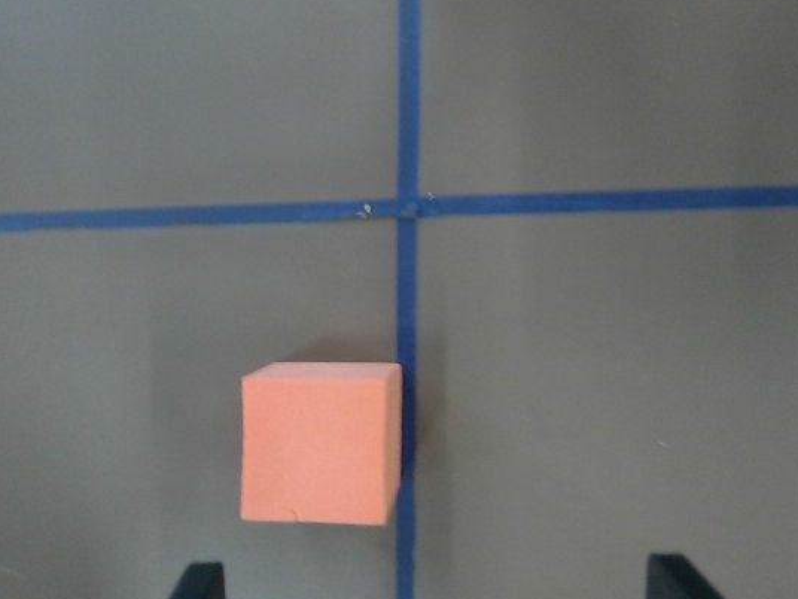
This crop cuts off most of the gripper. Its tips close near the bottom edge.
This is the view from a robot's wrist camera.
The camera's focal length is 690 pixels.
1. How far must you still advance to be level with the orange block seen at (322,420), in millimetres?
117 millimetres forward.
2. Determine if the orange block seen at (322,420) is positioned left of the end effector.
yes
